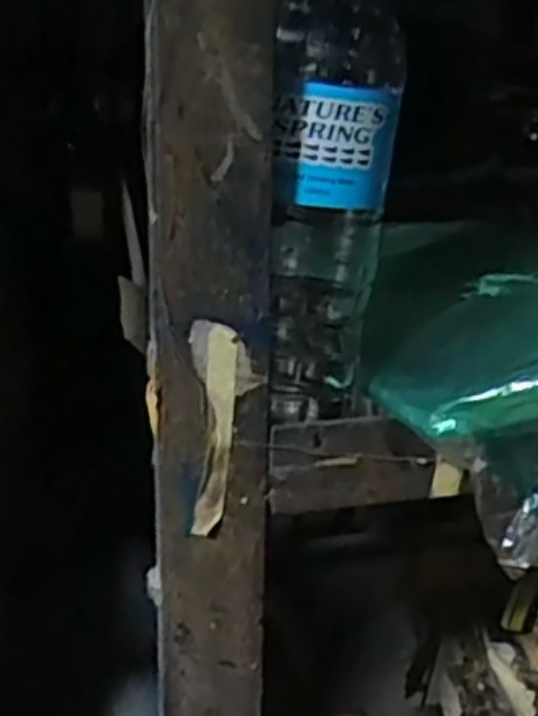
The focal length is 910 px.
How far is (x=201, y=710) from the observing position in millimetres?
446

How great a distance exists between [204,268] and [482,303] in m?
0.181

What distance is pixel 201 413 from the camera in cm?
38.9

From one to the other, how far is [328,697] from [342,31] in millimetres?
994

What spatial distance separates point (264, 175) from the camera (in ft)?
1.162

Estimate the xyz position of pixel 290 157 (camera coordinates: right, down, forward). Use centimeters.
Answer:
(0.9, -8.3, 37.1)

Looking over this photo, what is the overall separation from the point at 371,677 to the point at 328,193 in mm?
963

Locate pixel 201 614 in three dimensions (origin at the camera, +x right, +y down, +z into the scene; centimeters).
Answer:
(-3.1, 11.8, 42.9)

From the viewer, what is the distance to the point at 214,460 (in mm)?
399

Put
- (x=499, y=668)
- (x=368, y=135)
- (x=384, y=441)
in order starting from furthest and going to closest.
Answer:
(x=499, y=668)
(x=384, y=441)
(x=368, y=135)

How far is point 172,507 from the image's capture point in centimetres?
40.6

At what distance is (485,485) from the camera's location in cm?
38.3

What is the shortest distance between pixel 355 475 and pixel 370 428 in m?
0.024

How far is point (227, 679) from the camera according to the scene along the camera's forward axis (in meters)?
0.444

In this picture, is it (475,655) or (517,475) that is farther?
(475,655)

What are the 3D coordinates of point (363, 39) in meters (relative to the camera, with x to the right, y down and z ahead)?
(0.040, -0.136, 0.379)

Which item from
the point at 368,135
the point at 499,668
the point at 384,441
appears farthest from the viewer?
the point at 499,668

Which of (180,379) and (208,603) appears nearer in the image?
(180,379)

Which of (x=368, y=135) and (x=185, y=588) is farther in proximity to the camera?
(x=185, y=588)

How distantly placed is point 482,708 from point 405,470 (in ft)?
1.122

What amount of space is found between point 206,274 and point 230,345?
0.033 m

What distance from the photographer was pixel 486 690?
2.259 ft

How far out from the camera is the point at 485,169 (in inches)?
43.73
